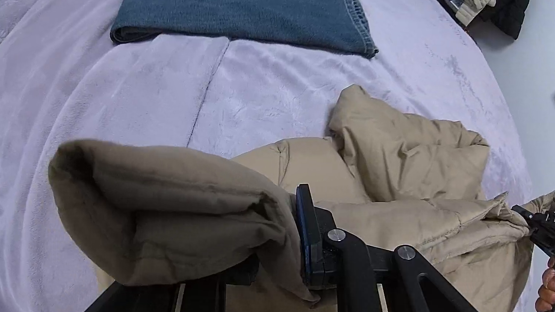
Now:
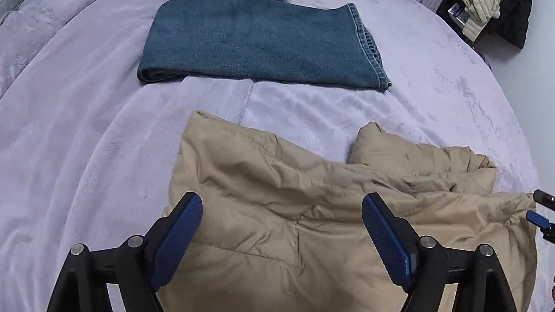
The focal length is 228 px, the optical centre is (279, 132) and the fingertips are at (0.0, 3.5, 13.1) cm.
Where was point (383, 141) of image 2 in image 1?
[368, 105]
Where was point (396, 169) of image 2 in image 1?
[381, 133]
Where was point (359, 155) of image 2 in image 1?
[340, 117]
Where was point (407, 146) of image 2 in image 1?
[393, 113]
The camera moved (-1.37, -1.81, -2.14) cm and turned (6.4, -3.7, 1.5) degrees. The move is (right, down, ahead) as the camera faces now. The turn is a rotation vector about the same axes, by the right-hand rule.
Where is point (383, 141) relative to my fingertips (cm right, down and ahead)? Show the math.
In image 1: (368, 105)
Lens distortion: too large to triangulate
Depth: about 24.3 cm
Right of the camera: about 12.1 cm
Down from the camera: about 1.1 cm
Offset = (right, down, depth) - fingertips = (12.1, 1.1, 24.3) - (0.0, 3.5, 13.1) = (12.1, -2.4, 11.2) cm
Between the fingers? no
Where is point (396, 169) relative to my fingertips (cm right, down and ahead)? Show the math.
In image 1: (381, 133)
Lens distortion: too large to triangulate
Depth: about 22.0 cm
Right of the camera: about 12.6 cm
Down from the camera: about 4.0 cm
Offset = (right, down, depth) - fingertips = (12.6, 4.0, 22.0) - (0.0, 3.5, 13.1) = (12.6, 0.5, 8.9) cm
Between the fingers? no
